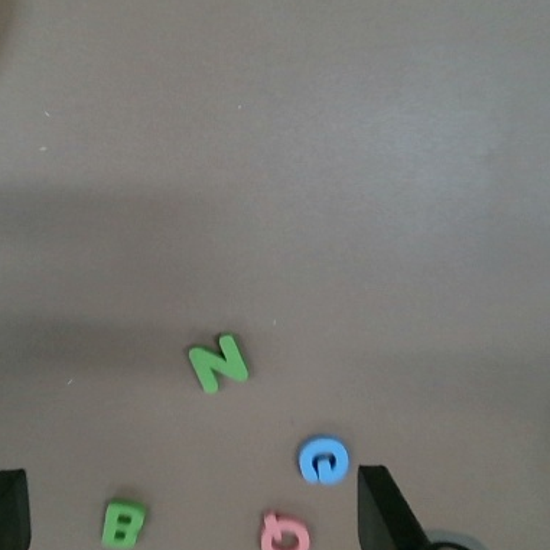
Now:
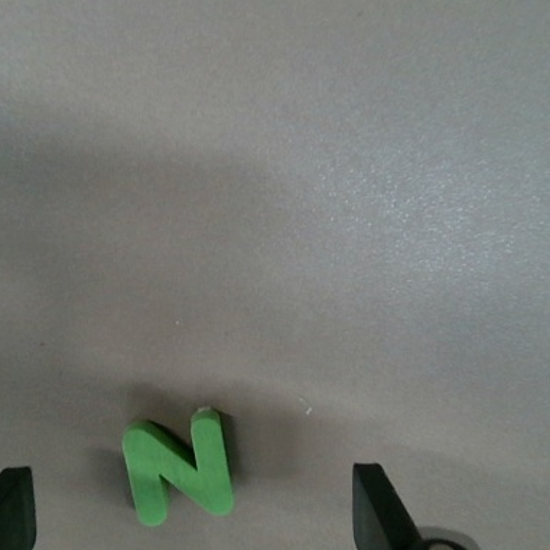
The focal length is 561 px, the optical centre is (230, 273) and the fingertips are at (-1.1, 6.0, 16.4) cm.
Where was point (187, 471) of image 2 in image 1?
[223, 363]
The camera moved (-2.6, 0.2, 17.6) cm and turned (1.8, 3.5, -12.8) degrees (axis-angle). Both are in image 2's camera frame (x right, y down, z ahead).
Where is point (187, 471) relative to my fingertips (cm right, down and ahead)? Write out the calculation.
In image 1: (223, 363)
Lens distortion: small
Without the rotation = (223, 363) rotated by (-1.8, -3.5, 12.8) degrees = (167, 374)
Disparity in y = 374 - 471 = -97 px
Pixels from centre = 374 - 273 = 101 px
Depth = (focal length × move down - pixels from centre × move ahead) / disparity = (561 × 0.2 - 101 × 17.6) / (-97) = (112.2 - 1777.6) / (-97) = -1665.4 / (-97) = 17.2 cm
Right of the camera = (x - centre x) × depth / focal length = (187 - 230) × 17.2 / 561 = -1.3 cm
Down from the camera = (y - centre y) × depth / focal length = (471 - 273) × 17.2 / 561 = 6.1 cm
From the fingertips = (right, down, depth) - fingertips = (-1.3, 6.1, 17.2) - (-1.1, 6.0, 16.4) = (-0.2, 0.1, 0.8) cm
Would the fingertips close on that exact spot? maybe
